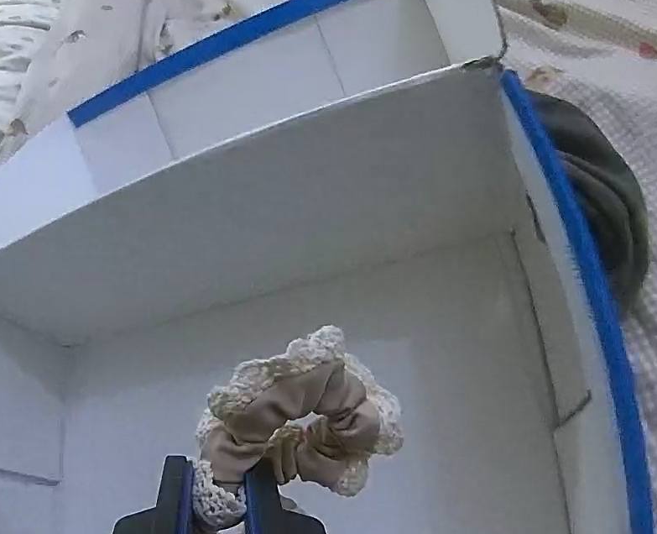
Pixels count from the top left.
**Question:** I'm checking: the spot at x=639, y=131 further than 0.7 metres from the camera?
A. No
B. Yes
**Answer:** A

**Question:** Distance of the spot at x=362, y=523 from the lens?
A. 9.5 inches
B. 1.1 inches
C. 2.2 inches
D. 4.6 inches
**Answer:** A

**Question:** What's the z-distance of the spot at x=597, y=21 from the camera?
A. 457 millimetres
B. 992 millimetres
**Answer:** A

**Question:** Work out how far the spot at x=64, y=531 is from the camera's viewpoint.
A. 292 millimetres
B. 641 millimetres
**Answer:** A

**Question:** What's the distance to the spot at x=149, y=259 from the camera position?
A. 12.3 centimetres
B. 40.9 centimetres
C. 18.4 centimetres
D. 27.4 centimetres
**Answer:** D

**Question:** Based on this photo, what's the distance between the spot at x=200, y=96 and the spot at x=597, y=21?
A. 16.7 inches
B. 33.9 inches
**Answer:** A

